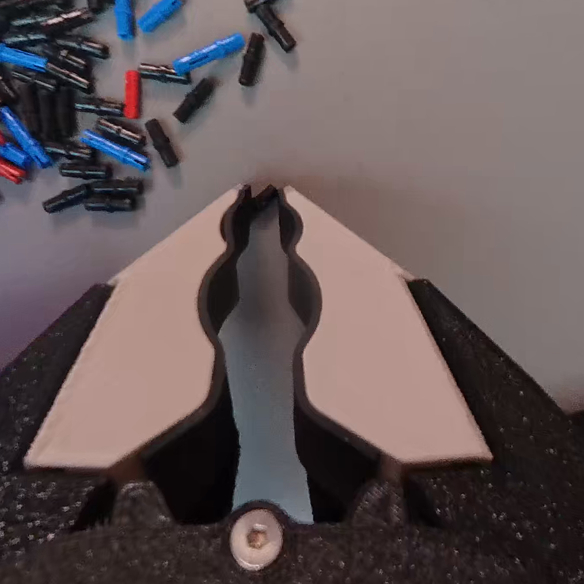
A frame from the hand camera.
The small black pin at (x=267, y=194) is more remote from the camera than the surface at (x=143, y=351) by 3 in.
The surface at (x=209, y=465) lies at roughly 3 in from the camera.
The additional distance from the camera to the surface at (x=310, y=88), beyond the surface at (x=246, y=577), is 4 in.
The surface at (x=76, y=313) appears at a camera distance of 3 in.
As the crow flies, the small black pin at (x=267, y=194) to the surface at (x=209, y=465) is 4 in.
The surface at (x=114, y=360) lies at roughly 3 in from the camera.
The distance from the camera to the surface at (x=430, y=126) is 6 in.
